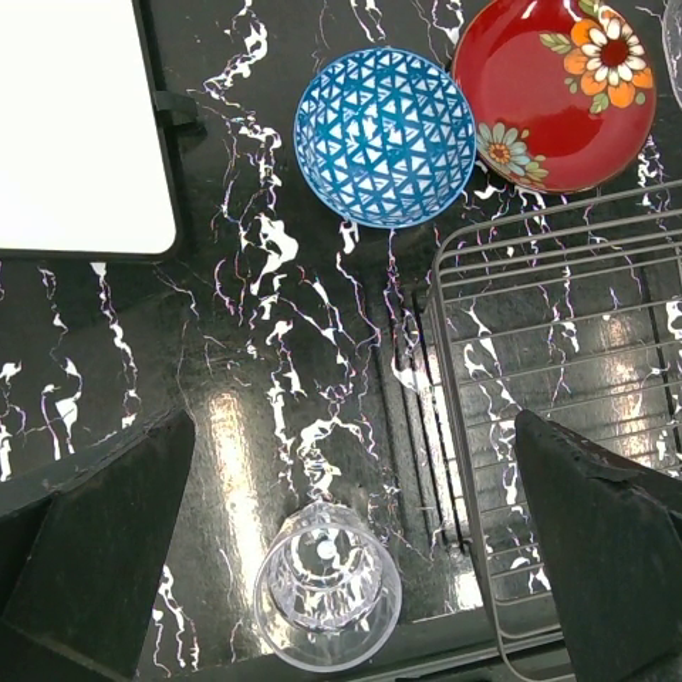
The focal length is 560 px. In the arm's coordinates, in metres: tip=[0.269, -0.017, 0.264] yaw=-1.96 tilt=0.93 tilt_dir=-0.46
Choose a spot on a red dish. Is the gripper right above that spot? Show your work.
Red dish: pixel (554, 78)
Spot straight below the gripper: (325, 392)
Error right in the picture ≈ 0.171 m
Error up in the picture ≈ 0.239 m
Picture right, in the arm's axes = (cos(yaw), sin(yaw)) = (cos(-1.96), sin(-1.96)) = (-0.379, -0.925)
Picture up, in the arm's axes = (-sin(yaw), cos(yaw)) = (0.925, -0.379)
Move = error right · picture right + error up · picture up = 0.171 · (-0.379, -0.925) + 0.239 · (0.925, -0.379) = (0.156, -0.249) m
Target = tip + move = (0.269, -0.017) + (0.156, -0.249) = (0.425, -0.266) m
Length of the move = √(0.156² + (-0.249)²) = 0.294 m
Lined up (within 0.02 m)? 0.294 ≥ 0.02, so no
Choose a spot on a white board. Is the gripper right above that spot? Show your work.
White board: pixel (34, 149)
Spot straight below the gripper: (325, 392)
Error right in the picture ≈ -0.163 m
Error up in the picture ≈ 0.133 m
Picture right, in the arm's axes = (cos(yaw), sin(yaw)) = (cos(-1.96), sin(-1.96)) = (-0.379, -0.925)
Picture up, in the arm's axes = (-sin(yaw), cos(yaw)) = (0.925, -0.379)
Move = error right · picture right + error up · picture up = -0.163 · (-0.379, -0.925) + 0.133 · (0.925, -0.379) = (0.185, 0.100) m
Target = tip + move = (0.269, -0.017) + (0.185, 0.100) = (0.454, 0.083) m
Length of the move = √(0.185² + 0.100²) = 0.210 m
Lined up (within 0.02 m)? 0.210 ≥ 0.02, so no
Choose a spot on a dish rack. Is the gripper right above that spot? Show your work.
Dish rack: pixel (642, 316)
Spot straight below the gripper: (325, 392)
Error right in the picture ≈ 0.244 m
Error up in the picture ≈ 0.060 m
Picture right, in the arm's axes = (cos(yaw), sin(yaw)) = (cos(-1.96), sin(-1.96)) = (-0.379, -0.925)
Picture up, in the arm's axes = (-sin(yaw), cos(yaw)) = (0.925, -0.379)
Move = error right · picture right + error up · picture up = 0.244 · (-0.379, -0.925) + 0.060 · (0.925, -0.379) = (-0.037, -0.248) m
Target = tip + move = (0.269, -0.017) + (-0.037, -0.248) = (0.232, -0.265) m
Length of the move = √((-0.037)² + (-0.248)²) = 0.251 m
Lined up (within 0.02 m)? 0.251 ≥ 0.02, so no
